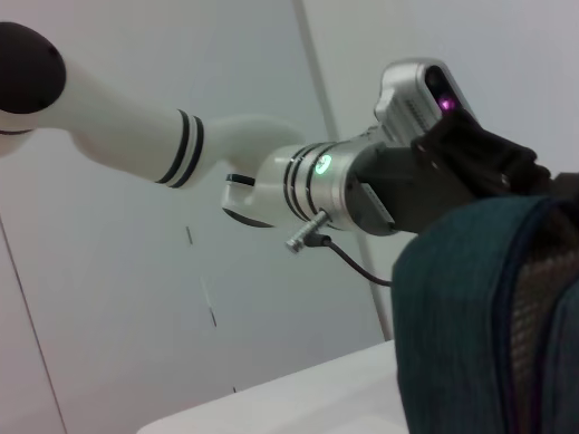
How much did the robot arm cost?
can't tell from the photo
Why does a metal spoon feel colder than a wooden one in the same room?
Metal conducts heat away from your hand faster than wood does.
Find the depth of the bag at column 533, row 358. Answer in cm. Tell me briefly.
19.5 centimetres or so.
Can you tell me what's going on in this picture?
A white robot arm with black bands reaches over a white surface, with its dark gripper near a teal fabric item in front of pale panels.
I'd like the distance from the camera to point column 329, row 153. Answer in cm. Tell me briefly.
About 42.2 centimetres.
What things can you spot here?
robot arm, dark gripper, cable, teal fabric item, white surface, pale panels
